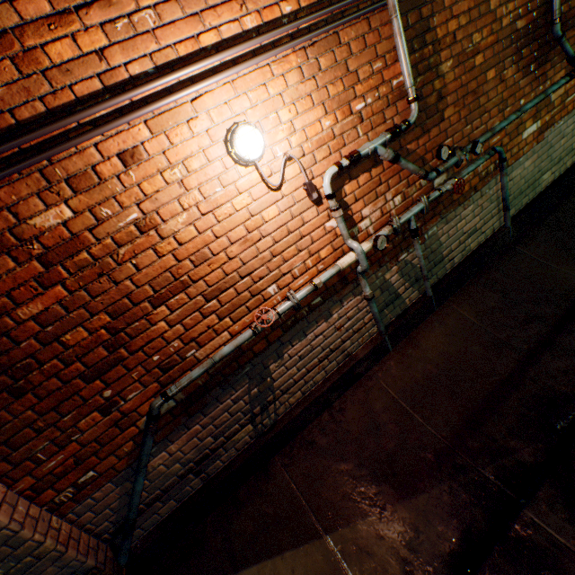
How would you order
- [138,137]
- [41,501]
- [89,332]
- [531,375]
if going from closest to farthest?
[138,137] < [89,332] < [41,501] < [531,375]

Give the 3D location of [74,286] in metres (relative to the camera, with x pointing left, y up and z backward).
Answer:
(1.30, 0.01, -1.76)

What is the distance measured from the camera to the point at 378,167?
258 centimetres

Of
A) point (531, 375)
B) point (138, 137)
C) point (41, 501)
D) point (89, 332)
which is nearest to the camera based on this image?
point (138, 137)

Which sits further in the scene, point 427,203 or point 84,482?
point 427,203

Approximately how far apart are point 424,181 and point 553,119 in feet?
7.87

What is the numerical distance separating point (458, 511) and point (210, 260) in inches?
103

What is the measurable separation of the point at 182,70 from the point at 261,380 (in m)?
2.32

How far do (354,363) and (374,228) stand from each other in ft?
4.45

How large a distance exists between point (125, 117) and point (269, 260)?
50.3 inches

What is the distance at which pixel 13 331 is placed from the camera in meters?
1.67

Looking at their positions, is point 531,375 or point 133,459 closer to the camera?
point 133,459

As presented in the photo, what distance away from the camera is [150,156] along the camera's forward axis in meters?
1.77

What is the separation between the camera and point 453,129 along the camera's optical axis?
2889 millimetres

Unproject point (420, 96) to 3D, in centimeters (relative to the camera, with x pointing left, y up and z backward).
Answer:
(-121, 173, -260)

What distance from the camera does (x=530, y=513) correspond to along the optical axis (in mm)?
2045

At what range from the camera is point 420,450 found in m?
2.51

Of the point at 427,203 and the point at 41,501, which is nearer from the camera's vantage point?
the point at 41,501

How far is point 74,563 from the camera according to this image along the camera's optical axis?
2.00 m

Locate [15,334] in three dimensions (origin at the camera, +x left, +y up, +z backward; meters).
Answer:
(1.59, -0.28, -1.68)

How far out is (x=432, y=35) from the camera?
249cm

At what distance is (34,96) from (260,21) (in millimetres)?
1405

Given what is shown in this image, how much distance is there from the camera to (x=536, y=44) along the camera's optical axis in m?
3.14
